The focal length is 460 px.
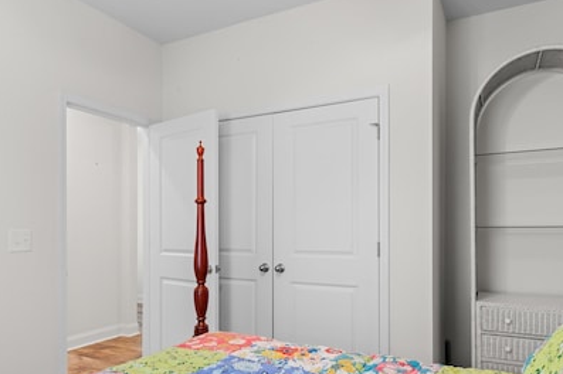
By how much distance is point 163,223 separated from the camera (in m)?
3.60

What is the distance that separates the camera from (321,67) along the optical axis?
321 cm

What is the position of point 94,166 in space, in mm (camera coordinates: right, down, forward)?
(-1977, -211, 4790)

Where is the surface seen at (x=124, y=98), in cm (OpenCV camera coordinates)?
(-118, -66, 345)

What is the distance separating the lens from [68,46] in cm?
302

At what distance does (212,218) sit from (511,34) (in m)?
2.45

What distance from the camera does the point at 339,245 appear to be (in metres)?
3.08

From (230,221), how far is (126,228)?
200cm

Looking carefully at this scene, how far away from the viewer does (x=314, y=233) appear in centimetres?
317

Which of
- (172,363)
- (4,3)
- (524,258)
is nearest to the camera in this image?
(172,363)

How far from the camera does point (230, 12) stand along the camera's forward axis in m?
3.35

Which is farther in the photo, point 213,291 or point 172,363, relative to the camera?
point 213,291

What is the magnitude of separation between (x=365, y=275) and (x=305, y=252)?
444mm

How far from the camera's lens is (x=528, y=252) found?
124 inches

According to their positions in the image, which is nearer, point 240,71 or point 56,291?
point 56,291

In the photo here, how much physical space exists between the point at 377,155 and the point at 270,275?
3.75 ft

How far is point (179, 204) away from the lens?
3505 mm

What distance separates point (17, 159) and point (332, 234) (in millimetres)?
1998

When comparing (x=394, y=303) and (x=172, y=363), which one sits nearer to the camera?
(x=172, y=363)

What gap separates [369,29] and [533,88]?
119cm

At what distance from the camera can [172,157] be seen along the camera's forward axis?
3.56 metres

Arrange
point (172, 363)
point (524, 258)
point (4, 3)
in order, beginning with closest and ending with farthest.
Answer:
point (172, 363) → point (4, 3) → point (524, 258)

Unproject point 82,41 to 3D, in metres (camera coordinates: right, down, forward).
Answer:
(-1.35, -0.98, 3.12)
